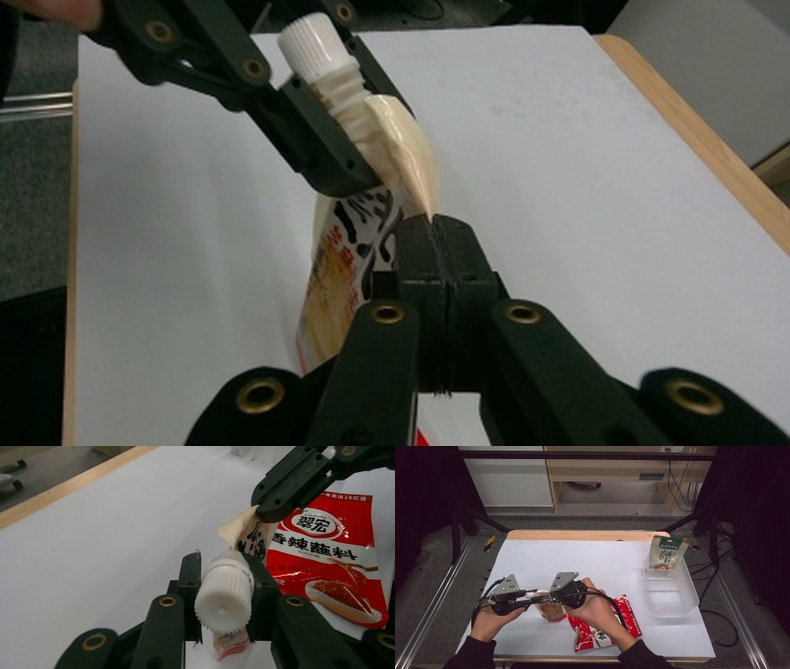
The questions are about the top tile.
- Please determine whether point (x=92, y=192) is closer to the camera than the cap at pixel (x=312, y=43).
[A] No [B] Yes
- A
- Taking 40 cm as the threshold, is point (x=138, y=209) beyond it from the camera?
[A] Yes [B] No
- B
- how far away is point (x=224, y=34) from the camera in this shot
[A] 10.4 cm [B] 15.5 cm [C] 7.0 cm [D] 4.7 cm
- A
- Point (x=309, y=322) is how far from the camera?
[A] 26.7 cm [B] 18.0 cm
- B
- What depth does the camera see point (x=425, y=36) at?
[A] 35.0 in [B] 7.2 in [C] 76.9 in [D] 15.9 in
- D
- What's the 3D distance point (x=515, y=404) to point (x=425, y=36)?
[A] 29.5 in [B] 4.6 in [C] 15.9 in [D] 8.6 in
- C
